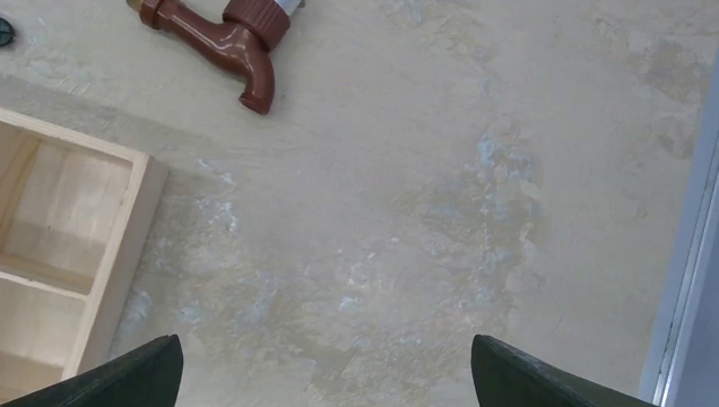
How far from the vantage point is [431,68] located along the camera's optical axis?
34.1cm

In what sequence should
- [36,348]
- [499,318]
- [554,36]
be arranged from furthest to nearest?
[554,36]
[499,318]
[36,348]

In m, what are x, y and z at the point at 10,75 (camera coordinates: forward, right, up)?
(0.289, -0.214, 0.079)

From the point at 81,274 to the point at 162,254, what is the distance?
0.049 meters

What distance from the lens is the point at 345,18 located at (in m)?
0.332

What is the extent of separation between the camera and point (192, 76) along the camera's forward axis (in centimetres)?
31.0

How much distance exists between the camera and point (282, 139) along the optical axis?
1.041 ft

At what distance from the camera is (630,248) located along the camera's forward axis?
0.357m

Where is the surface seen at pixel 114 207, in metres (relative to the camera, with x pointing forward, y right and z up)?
(0.294, -0.151, -0.002)

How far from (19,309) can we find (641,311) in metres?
0.409

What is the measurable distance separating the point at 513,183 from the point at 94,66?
0.934 feet

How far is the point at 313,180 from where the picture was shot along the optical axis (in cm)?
31.9

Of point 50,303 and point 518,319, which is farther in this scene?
point 518,319

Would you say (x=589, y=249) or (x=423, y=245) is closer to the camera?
(x=423, y=245)

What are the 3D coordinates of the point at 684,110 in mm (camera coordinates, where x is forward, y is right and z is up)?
(375, 240, 69)

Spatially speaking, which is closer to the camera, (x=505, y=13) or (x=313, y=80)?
(x=313, y=80)

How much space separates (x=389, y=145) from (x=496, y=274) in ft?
0.372

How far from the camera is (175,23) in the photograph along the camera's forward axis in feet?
0.961

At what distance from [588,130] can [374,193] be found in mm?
163

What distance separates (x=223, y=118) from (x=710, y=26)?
1.208ft

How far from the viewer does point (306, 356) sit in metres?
0.308

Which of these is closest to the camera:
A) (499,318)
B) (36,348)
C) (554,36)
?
(36,348)

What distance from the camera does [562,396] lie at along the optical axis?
91mm
